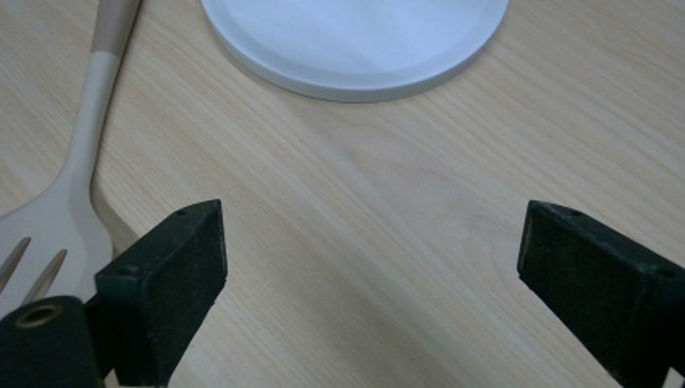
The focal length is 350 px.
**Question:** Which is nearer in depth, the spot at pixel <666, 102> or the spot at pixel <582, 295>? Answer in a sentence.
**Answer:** I'd say the spot at pixel <582, 295>.

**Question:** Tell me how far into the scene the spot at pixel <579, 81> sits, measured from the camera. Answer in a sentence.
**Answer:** That's 8.7 inches.

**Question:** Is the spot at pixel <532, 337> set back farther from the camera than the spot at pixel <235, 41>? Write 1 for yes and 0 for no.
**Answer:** 0

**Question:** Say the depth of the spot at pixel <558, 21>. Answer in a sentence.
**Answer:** It's about 9.2 inches away.

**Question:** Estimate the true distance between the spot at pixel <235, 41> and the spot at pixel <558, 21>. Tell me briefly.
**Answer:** About 8.4 inches, straight-line.

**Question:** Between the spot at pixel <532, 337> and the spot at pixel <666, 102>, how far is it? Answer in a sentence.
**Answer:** I get 6.8 inches.

